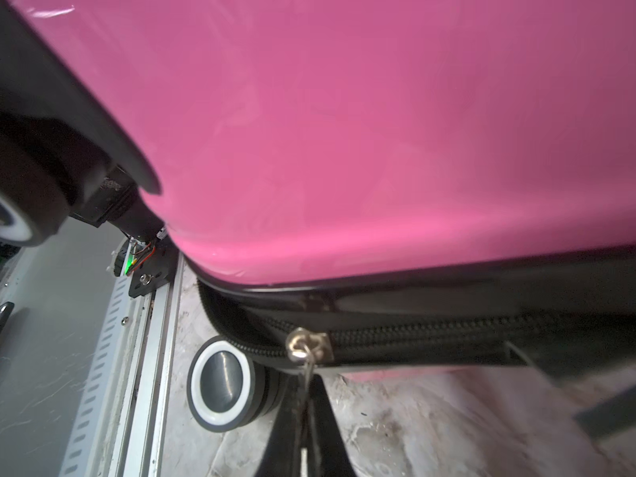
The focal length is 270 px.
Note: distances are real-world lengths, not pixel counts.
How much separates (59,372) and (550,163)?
1.628 feet

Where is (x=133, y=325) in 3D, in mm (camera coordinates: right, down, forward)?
(-222, 98, 310)

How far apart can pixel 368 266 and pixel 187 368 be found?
0.254m

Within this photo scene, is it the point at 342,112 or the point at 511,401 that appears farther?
the point at 511,401

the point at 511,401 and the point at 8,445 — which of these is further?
the point at 8,445

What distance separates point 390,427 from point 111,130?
0.193 m

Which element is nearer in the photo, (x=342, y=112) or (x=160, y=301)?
(x=342, y=112)

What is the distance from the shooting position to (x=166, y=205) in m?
0.063

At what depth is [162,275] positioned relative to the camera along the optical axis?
32.7cm

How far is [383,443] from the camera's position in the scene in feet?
0.541

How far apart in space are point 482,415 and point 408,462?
4.9 cm

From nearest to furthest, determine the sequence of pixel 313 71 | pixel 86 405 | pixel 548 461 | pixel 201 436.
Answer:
1. pixel 313 71
2. pixel 548 461
3. pixel 201 436
4. pixel 86 405

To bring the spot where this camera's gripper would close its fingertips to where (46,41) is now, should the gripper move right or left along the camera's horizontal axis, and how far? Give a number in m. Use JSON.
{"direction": "left", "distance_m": 0.037}

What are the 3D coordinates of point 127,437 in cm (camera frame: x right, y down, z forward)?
(-17.8, 17.3, 24.0)

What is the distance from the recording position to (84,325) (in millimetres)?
358

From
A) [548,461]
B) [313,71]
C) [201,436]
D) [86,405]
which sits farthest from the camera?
[86,405]

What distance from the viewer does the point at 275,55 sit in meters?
0.039

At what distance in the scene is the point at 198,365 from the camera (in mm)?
180

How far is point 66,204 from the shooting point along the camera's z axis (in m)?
0.087

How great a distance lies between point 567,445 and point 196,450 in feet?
0.778

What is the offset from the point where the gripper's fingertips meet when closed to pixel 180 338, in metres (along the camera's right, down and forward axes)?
(-0.141, 0.048, 0.180)

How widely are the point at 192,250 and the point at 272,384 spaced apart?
142 millimetres

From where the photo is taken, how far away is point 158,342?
0.285 meters

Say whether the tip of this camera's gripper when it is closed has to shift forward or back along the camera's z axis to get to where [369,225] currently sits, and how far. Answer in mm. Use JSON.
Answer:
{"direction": "back", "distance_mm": 35}

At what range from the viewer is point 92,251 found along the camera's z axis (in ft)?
1.526

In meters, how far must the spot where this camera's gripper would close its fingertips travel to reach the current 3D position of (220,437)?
0.162

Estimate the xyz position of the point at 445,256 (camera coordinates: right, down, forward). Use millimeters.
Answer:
(29, 4, 64)
